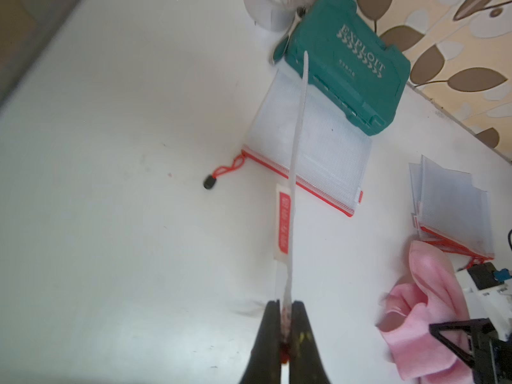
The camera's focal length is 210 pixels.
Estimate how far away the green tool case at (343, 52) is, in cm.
38.6
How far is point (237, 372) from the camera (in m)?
0.306
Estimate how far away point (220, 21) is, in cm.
37.0
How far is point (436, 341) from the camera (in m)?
0.376
